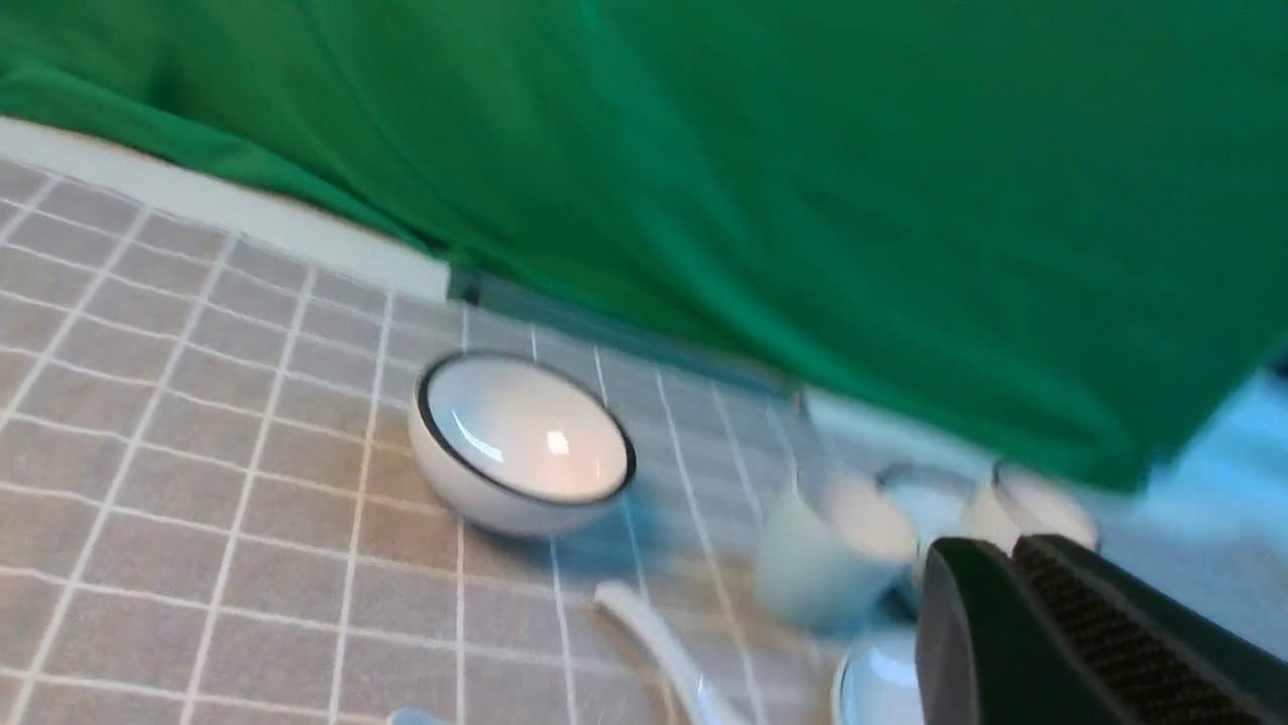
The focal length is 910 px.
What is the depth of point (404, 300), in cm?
57.9
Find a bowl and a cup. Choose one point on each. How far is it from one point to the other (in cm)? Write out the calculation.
Bowl: pixel (520, 444), depth ≈ 47.4 cm
Cup: pixel (838, 542), depth ≈ 43.8 cm
Gap in the image plane ≈ 16.4 cm
Depth gap = 47.4 - 43.8 = 3.6 cm
Total distance = sqrt(gap in the image plane^2 + depth gap^2) = sqrt(16.4^2 + 3.6^2) = 16.8 cm
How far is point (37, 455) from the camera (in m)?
0.36
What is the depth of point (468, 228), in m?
0.65
